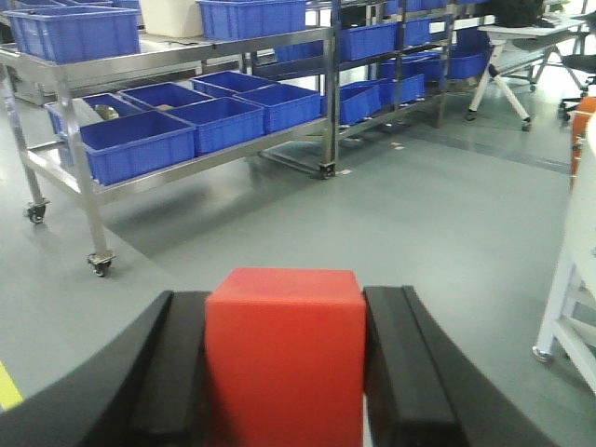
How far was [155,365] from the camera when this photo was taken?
0.085 m

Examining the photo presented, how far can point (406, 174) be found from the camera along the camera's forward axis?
2.851 m

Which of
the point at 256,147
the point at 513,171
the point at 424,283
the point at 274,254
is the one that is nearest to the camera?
the point at 424,283

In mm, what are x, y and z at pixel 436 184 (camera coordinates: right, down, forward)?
(872, -113, 2706)

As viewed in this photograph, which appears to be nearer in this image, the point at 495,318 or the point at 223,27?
the point at 495,318

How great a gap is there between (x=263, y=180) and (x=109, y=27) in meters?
1.341

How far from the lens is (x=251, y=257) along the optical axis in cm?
203.5

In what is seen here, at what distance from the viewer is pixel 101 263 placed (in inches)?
73.68

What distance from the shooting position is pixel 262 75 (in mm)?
2992

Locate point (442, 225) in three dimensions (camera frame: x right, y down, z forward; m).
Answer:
(0.763, 0.108, 2.270)

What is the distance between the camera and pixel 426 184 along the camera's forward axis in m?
2.709

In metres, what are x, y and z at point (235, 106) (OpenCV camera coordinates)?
(-0.284, -0.525, 2.471)

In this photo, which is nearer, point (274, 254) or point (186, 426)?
point (186, 426)

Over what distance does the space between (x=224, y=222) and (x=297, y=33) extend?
1.012 metres

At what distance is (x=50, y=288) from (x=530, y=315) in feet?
6.057

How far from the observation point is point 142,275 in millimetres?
1930

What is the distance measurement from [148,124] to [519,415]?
2.291 m

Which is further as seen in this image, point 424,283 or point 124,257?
point 124,257

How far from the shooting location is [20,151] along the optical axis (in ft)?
7.226

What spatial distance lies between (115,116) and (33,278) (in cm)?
89.5

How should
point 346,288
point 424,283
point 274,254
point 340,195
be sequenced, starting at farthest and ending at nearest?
point 340,195 → point 274,254 → point 424,283 → point 346,288

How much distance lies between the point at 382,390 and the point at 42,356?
174.3cm

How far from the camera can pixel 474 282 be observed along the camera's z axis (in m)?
1.850
